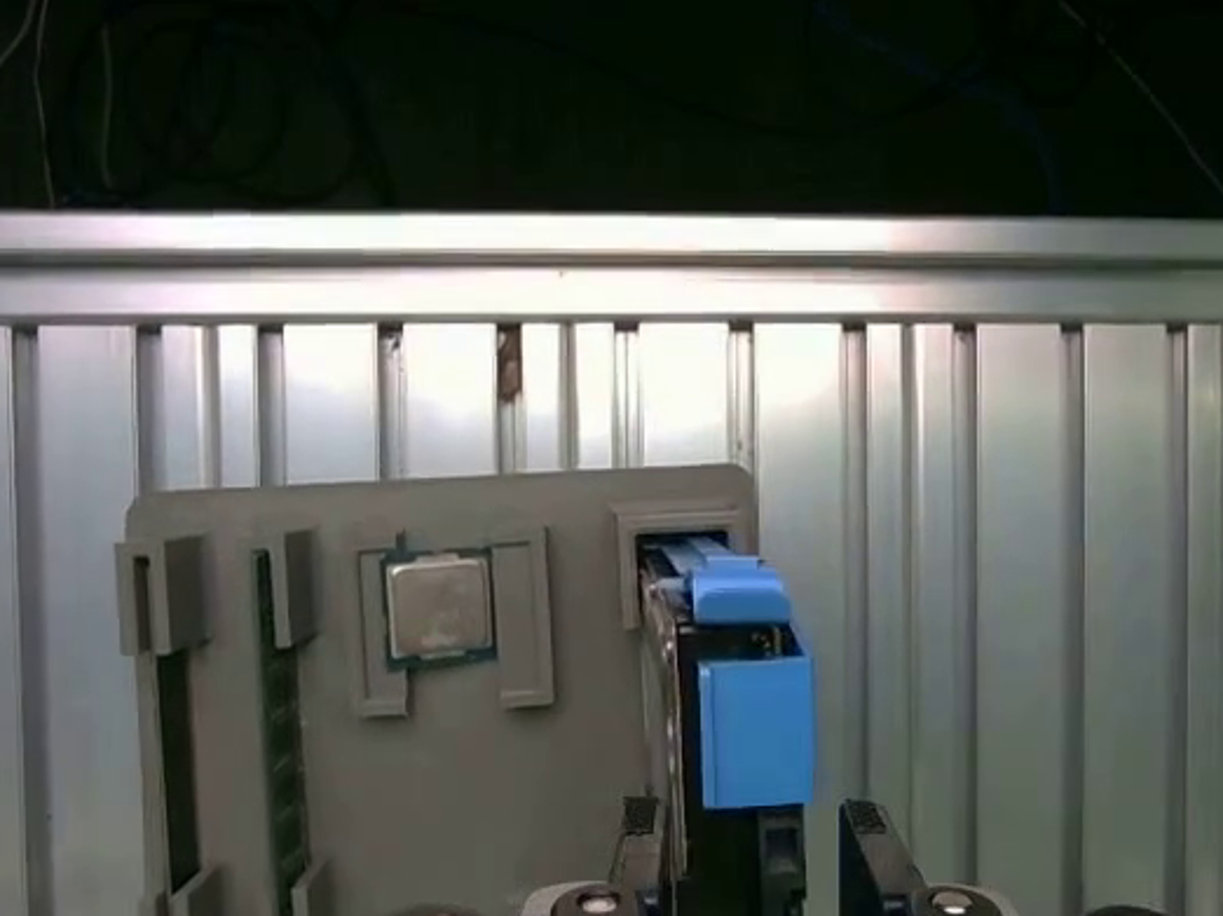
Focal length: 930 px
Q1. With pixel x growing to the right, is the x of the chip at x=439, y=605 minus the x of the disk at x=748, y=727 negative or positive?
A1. Negative

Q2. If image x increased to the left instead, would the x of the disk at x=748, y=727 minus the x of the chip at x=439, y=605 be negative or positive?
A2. Negative

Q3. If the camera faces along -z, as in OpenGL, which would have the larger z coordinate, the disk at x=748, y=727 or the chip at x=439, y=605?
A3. The disk

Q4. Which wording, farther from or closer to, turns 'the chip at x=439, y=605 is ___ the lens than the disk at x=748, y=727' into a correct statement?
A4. Farther from

